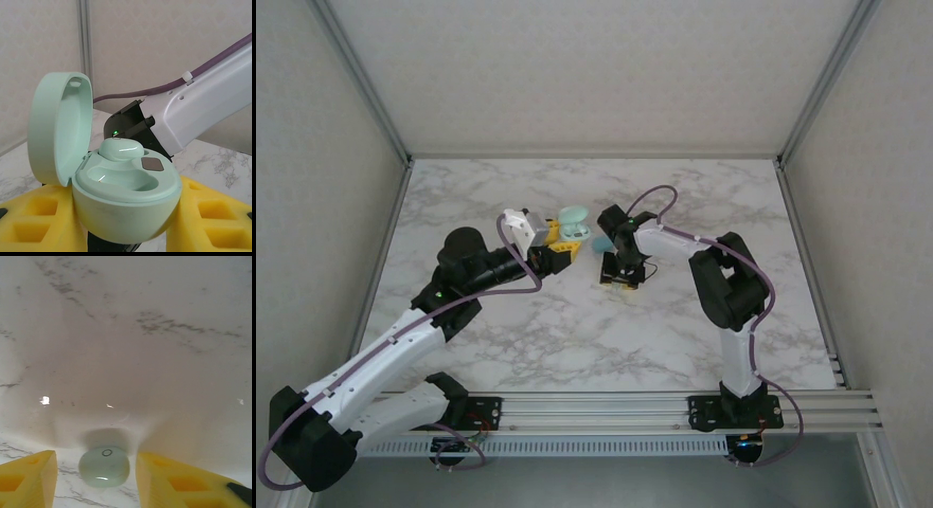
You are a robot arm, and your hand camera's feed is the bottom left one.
Checking: how far is the loose earbud at x=105, y=466 from my camera right now, in cm? A rough figure will do. Digits only.

9

